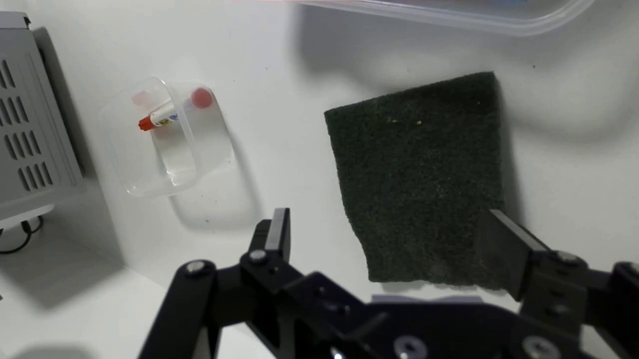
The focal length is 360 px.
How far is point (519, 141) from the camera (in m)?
0.22
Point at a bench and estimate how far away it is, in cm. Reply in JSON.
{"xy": [260, 70], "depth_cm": 31.6}
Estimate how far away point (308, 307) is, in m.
0.09
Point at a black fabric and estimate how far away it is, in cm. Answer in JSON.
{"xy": [420, 170], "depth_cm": 24.5}
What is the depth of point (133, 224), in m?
0.58
